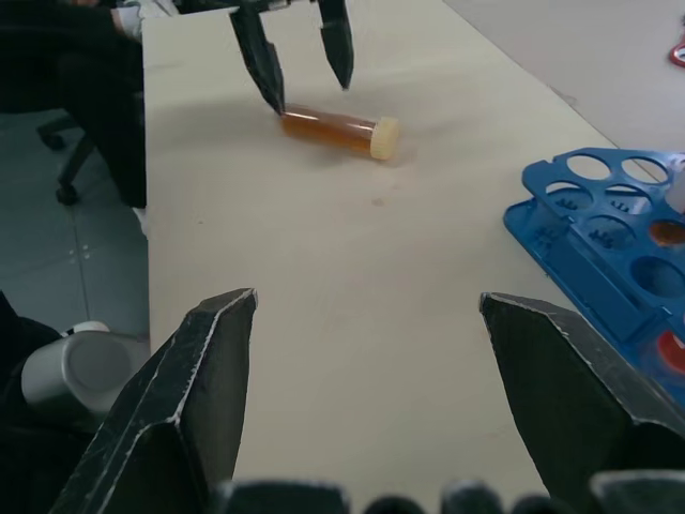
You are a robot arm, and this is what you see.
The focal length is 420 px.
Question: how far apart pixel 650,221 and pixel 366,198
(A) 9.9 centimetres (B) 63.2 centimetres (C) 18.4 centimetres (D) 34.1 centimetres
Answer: (C) 18.4 centimetres

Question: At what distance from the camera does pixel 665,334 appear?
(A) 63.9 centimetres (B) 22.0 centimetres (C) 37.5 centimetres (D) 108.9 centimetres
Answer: (B) 22.0 centimetres

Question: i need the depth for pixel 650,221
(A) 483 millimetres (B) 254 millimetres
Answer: (B) 254 millimetres

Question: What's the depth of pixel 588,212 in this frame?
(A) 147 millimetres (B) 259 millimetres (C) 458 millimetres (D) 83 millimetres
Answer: (B) 259 millimetres

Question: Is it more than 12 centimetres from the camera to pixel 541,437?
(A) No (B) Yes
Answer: (A) No

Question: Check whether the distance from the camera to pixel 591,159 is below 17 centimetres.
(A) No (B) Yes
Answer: (A) No

